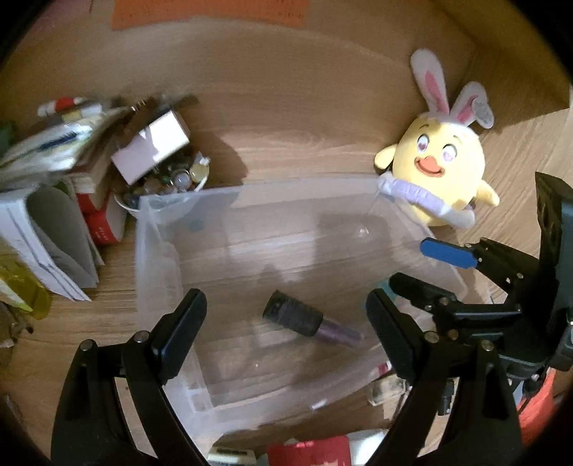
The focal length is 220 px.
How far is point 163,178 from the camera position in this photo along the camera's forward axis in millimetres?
185

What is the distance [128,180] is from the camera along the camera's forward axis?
0.162 meters

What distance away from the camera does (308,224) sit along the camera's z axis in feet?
0.832

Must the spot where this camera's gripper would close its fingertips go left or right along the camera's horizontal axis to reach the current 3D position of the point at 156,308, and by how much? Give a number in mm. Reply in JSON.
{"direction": "left", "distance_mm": 81}

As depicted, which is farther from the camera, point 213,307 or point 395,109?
point 395,109

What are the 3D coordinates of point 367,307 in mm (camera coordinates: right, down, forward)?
(45, 41, 111)

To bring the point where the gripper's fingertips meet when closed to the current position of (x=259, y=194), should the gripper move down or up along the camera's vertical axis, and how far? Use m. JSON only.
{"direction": "up", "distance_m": 0.067}

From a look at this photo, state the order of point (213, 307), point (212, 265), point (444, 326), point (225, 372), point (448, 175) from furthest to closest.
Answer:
point (448, 175)
point (212, 265)
point (213, 307)
point (225, 372)
point (444, 326)

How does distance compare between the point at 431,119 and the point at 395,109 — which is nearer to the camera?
the point at 431,119

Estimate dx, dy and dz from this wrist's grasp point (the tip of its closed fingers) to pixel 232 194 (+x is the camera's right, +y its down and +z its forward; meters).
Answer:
(-0.043, -0.066, 0.045)

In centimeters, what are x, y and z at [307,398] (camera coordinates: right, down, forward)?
(1.8, 13.9, 14.4)

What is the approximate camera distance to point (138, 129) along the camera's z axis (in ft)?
0.451

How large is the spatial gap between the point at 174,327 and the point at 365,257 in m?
0.229

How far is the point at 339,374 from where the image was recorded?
16.3 cm

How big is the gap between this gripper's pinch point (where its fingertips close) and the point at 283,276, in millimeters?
88

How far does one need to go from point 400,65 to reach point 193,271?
15.04 inches

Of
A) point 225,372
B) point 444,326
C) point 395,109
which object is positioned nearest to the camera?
point 444,326

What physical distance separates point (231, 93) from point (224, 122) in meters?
0.037

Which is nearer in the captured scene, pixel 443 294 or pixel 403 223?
pixel 443 294

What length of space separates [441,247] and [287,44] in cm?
26.4

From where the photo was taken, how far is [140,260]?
0.113 m

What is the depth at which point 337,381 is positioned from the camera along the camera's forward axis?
0.158 metres

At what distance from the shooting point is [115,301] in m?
0.157

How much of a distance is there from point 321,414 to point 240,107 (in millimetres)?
326

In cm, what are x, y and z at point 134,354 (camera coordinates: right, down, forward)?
(-5.6, 4.5, 5.8)

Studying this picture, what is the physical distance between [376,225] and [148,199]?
0.259 m

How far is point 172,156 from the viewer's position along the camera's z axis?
0.197 m
